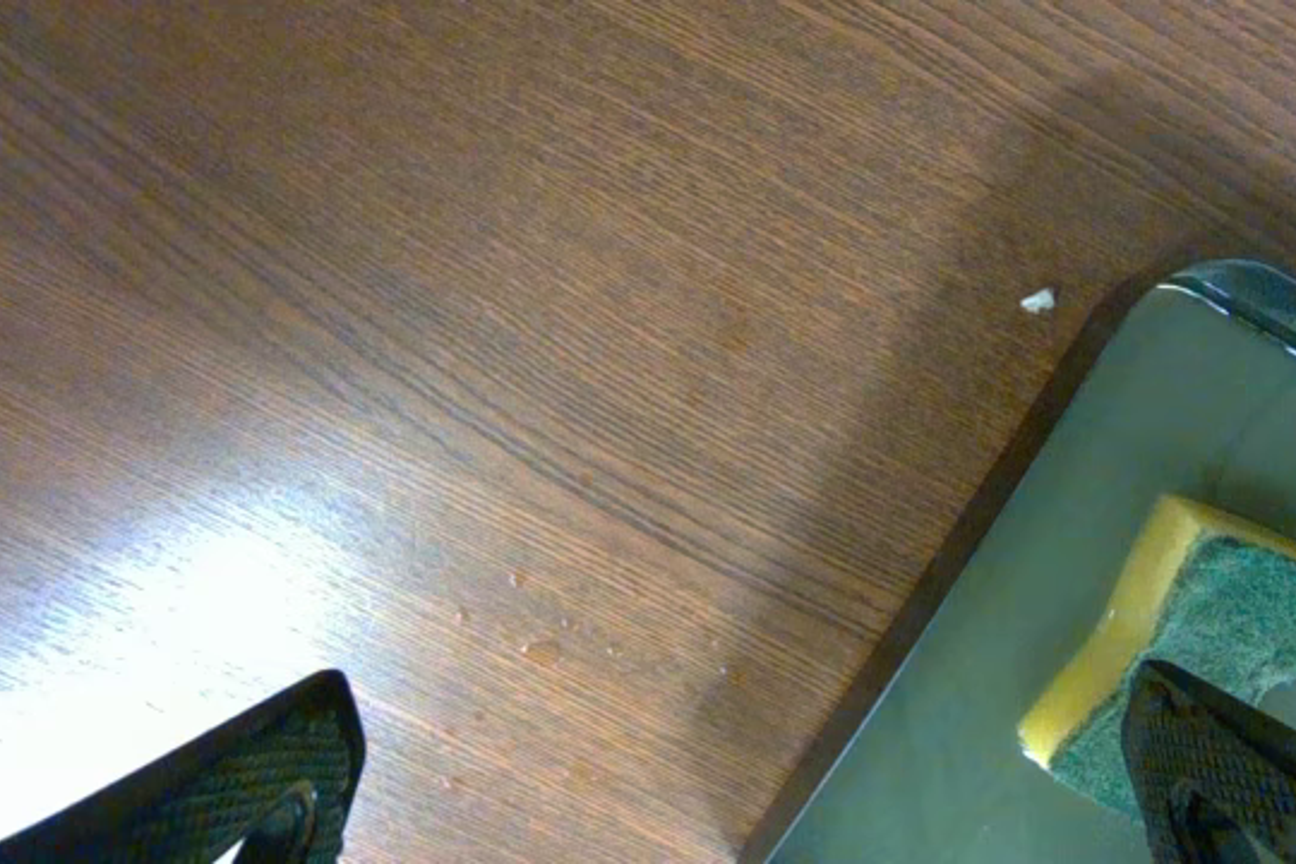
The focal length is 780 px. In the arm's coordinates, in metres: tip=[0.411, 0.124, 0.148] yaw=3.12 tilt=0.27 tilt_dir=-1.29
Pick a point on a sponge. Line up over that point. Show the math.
Sponge: at (1234, 608)
Going straight down, the gripper lands at: (787, 441)
Offset right in the image ≈ 0.129 m
Offset up in the image ≈ -0.039 m
Image right, in the arm's axes = (cos(yaw), sin(yaw)) = (cos(3.12), sin(3.12)) = (-1.000, 0.022)
Image up, in the arm's axes = (-sin(yaw), cos(yaw)) = (-0.022, -1.000)
Move = offset right * image right + offset up * image up = 0.129 * (-1.000, 0.022) + (-0.039) * (-0.022, -1.000) = (-0.128, 0.042) m
Target = tip + move = (0.411, 0.124) + (-0.128, 0.042) = (0.283, 0.166) m
Length of the move = sqrt((-0.128)^2 + 0.042^2) = 0.135 m
Lined up before the move (within 0.02 m)? 0.135 >= 0.02, so no
